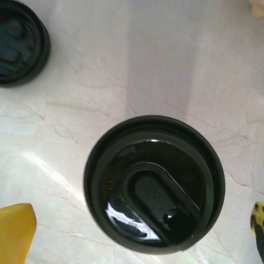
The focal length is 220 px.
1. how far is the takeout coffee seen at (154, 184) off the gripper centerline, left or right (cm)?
Approximately 0.7 centimeters right.
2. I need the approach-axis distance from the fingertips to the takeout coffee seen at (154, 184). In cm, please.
3.2 centimeters.
